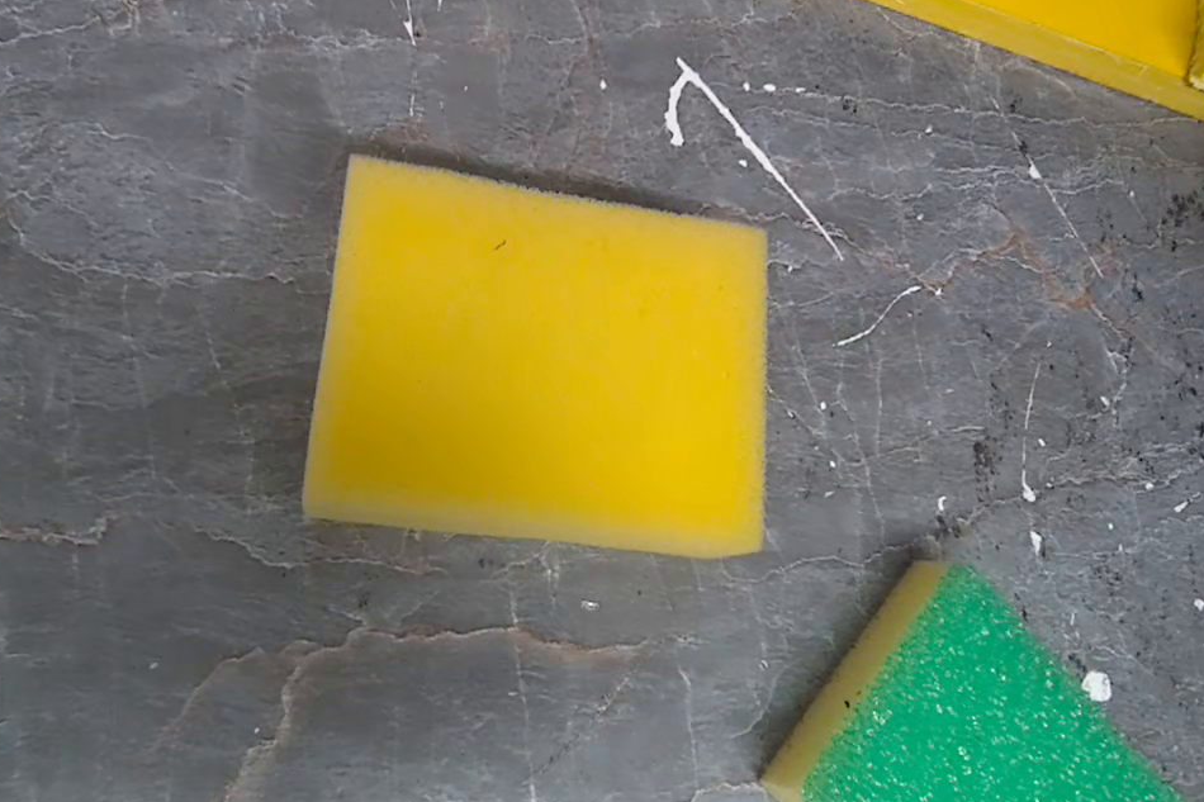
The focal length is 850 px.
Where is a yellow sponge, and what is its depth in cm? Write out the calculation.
Position in the image: (536, 356)
Edge pixels: (326, 336), (766, 382)
Size in the image = sqrt((766 - 326)**2 + (382 - 336)**2) = 442 px
Physical size ~ 9.7 cm
Distance = focal length * physical size / size in the image = 850 * 9.7 / 442 = 18.7 cm
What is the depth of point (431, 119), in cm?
22.0
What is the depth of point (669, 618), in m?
0.207
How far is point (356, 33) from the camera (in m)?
0.220
